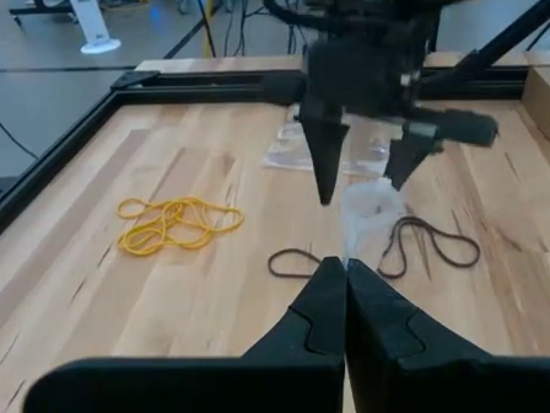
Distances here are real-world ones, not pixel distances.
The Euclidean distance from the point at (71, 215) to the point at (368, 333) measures 17.3 inches.
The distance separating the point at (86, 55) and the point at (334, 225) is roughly 130.3 inches.
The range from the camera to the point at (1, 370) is 12.2 inches.
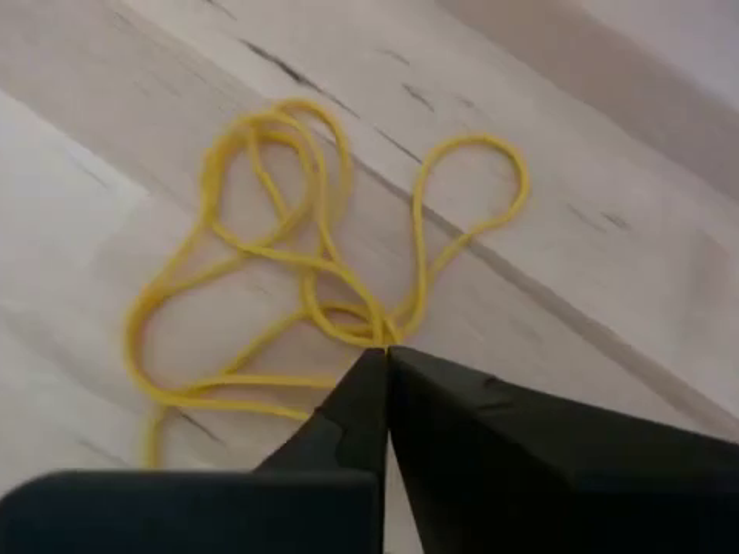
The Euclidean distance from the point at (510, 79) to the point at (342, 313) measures 3.6 inches.
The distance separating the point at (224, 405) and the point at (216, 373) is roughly 0.4 inches.
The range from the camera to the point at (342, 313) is 5.5 inches.
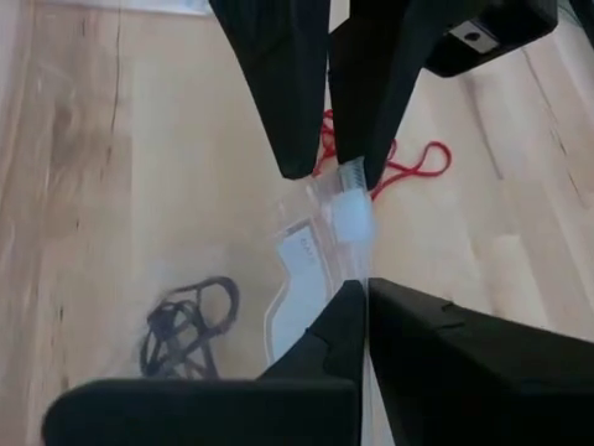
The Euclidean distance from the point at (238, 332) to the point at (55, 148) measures 6.0 inches.
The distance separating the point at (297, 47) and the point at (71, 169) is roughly 7.6 inches.
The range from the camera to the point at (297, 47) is 3.9 inches.
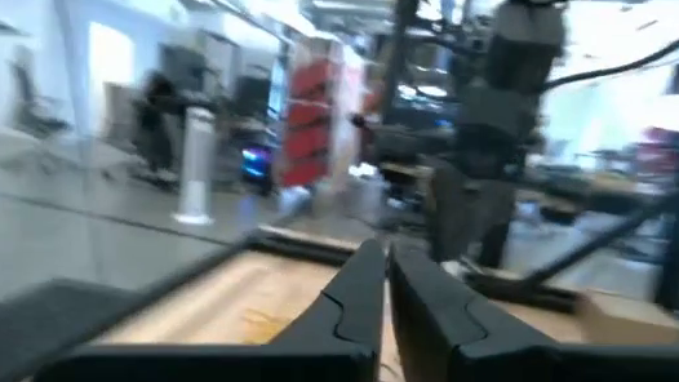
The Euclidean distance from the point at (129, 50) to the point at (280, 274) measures 155.5 inches.
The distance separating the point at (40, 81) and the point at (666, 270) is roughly 184.9 inches.
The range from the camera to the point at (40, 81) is 151.2 inches.
